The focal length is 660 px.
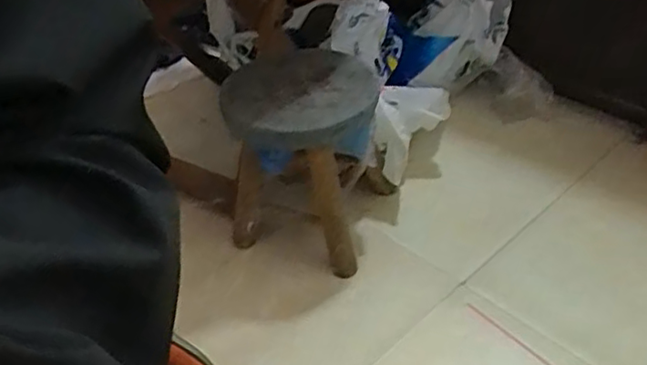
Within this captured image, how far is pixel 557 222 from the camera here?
130.3 centimetres

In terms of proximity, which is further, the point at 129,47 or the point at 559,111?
the point at 559,111

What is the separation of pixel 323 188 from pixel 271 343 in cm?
27.9

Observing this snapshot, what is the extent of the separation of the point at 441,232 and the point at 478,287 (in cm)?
18.7

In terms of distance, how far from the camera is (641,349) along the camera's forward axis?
3.438 ft

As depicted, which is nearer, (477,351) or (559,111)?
(477,351)

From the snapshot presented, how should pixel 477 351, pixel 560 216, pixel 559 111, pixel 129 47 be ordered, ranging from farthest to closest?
pixel 559 111 > pixel 560 216 > pixel 477 351 > pixel 129 47

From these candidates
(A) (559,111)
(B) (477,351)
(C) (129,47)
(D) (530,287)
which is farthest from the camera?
(A) (559,111)

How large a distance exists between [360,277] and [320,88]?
353 millimetres

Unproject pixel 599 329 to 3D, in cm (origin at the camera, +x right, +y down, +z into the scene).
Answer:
(45.0, 24.0, 107.8)

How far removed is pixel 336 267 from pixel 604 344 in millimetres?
463

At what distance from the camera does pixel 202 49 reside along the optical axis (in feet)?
5.92

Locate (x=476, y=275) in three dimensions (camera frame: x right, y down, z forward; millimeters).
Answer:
(272, 165, 1177)

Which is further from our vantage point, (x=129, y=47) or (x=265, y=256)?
(x=265, y=256)

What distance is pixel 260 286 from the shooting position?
48.54 inches

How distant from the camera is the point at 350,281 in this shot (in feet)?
3.90

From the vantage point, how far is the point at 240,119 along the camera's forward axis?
106.1 cm

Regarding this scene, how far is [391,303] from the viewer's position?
3.774ft

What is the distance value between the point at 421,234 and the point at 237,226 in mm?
354

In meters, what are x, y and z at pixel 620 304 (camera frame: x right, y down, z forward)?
(0.495, 0.203, 1.103)

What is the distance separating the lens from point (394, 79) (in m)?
1.63

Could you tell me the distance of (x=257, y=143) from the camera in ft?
3.66

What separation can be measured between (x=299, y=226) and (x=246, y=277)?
0.15 meters
